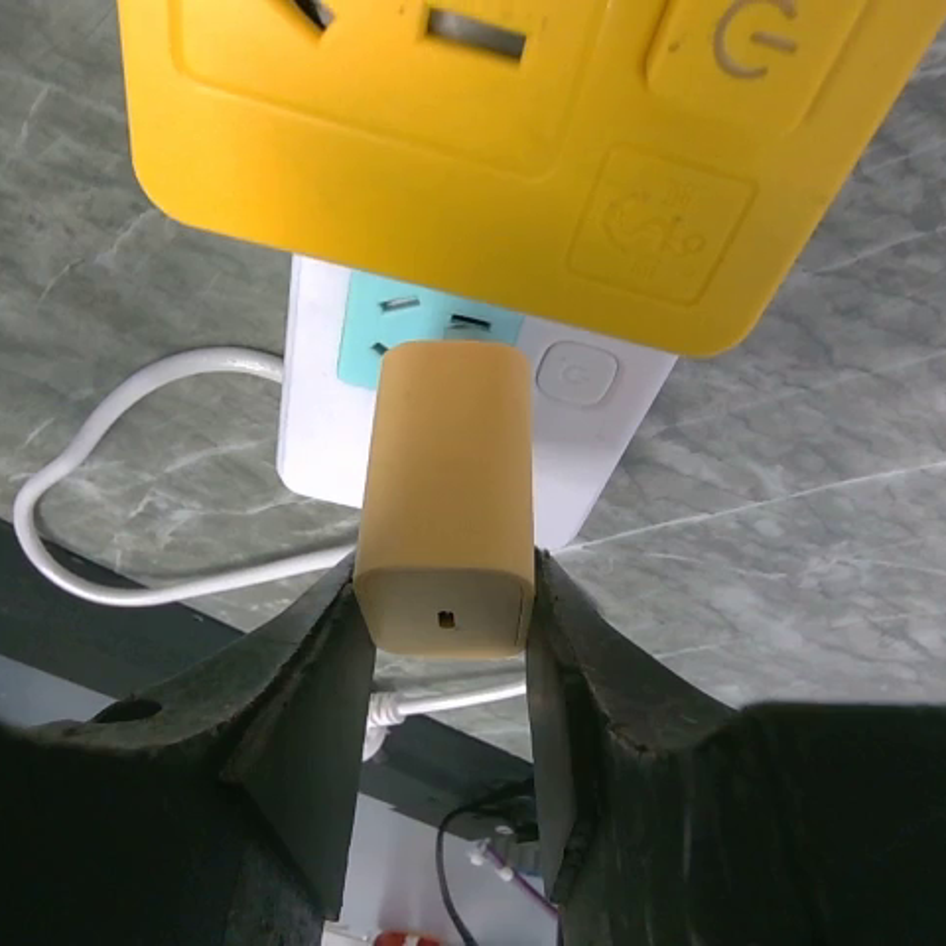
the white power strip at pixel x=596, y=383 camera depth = 16.0 cm.
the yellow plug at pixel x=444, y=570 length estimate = 5.4 cm.
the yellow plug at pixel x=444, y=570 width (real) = 2.6 cm.
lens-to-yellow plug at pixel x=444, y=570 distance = 11.4 cm.
